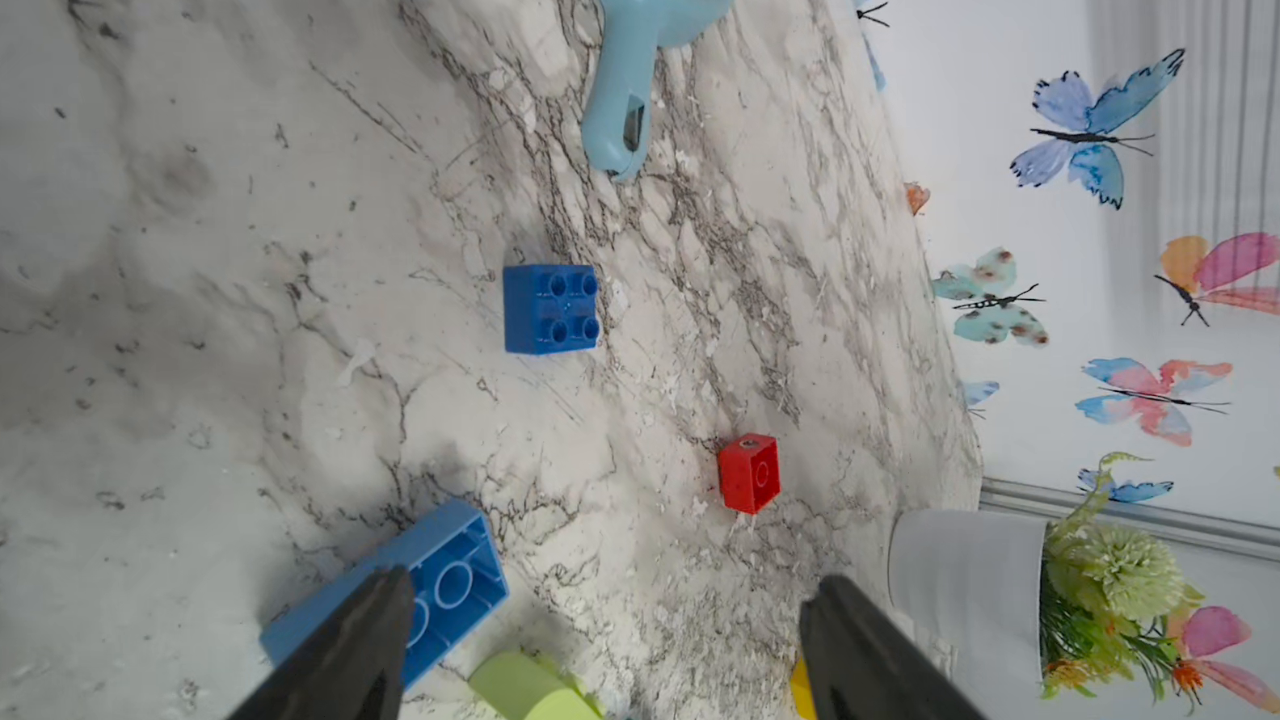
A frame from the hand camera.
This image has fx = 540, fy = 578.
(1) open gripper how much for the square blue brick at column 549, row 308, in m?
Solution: 0.036m
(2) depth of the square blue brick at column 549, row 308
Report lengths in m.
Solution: 0.203m
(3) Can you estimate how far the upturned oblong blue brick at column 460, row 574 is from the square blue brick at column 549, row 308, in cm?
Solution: 8.7cm
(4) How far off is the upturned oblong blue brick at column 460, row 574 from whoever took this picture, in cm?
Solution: 17.0cm
